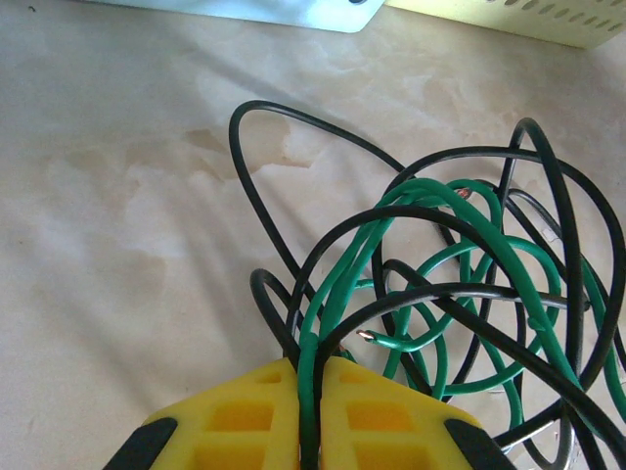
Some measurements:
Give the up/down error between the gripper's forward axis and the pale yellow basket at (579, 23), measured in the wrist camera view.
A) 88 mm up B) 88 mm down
A) 88 mm up
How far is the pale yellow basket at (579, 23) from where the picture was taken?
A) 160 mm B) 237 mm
B) 237 mm
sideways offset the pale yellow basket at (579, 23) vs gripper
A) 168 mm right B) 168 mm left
A) 168 mm right
